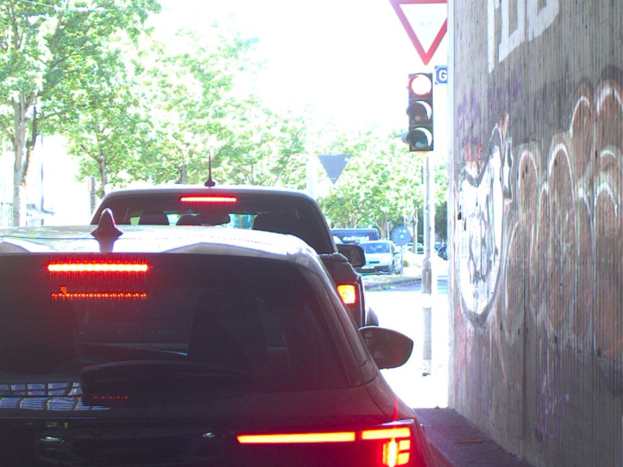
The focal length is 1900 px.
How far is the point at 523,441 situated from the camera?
12663mm

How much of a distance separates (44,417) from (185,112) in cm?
6126

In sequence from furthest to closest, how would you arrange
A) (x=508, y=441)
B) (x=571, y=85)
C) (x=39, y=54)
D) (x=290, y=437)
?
(x=39, y=54), (x=508, y=441), (x=571, y=85), (x=290, y=437)

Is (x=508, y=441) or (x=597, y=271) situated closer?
(x=597, y=271)

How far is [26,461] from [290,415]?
0.61m

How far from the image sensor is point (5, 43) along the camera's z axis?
60455 millimetres

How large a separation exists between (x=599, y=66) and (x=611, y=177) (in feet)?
2.22

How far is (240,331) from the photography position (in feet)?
15.4

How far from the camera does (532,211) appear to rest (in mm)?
12275

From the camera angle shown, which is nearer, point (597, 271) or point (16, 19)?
point (597, 271)

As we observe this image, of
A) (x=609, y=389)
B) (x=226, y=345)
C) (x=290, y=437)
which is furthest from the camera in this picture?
(x=609, y=389)

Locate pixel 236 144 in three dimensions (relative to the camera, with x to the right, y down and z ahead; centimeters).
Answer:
(-309, -366, 7845)

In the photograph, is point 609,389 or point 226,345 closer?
point 226,345

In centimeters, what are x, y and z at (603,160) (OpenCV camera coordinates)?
(152, -38, 996)

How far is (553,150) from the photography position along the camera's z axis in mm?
11362

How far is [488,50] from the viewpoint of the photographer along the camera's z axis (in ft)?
47.3

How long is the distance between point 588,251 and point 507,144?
10.9 feet

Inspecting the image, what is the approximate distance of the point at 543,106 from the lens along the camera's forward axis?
11703 millimetres

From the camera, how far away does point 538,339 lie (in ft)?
39.3

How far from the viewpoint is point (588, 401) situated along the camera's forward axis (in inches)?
407

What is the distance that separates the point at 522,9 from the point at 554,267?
219 cm

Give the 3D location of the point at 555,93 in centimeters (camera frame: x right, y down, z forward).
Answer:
(146, -83, 1140)

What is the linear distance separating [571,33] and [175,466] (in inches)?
277
